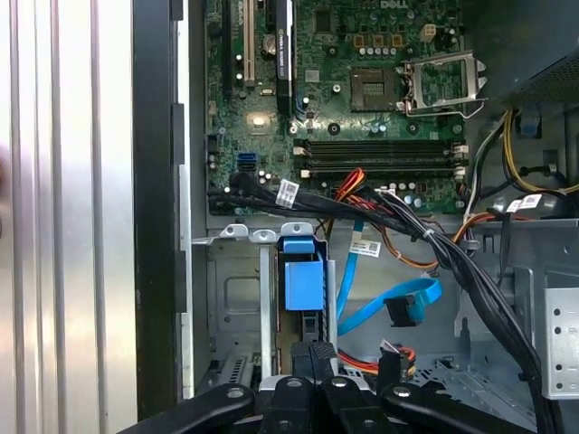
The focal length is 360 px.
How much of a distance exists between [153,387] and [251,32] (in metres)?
0.30

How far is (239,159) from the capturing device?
329 millimetres

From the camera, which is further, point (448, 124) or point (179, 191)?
point (448, 124)

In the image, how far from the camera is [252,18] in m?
0.33

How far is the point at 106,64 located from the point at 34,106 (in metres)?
0.08

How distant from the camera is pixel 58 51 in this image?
0.35 meters

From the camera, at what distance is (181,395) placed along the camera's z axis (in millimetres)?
182

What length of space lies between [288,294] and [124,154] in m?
0.25

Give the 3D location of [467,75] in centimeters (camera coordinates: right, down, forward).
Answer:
(16.2, -13.1, 32.0)

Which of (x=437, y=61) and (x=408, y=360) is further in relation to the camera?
(x=437, y=61)

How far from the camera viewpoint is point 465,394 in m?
0.28

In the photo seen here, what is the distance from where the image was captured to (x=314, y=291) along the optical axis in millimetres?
196

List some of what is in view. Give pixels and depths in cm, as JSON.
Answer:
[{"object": "blue-framed flat disk", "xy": [300, 283], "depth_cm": 19.6}]

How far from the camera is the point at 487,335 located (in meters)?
0.29

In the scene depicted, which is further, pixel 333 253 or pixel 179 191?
pixel 333 253

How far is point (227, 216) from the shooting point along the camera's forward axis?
0.34 metres

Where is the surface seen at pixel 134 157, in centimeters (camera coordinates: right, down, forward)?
(-7.7, -3.2, 17.9)

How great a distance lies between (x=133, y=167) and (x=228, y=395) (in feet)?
0.41
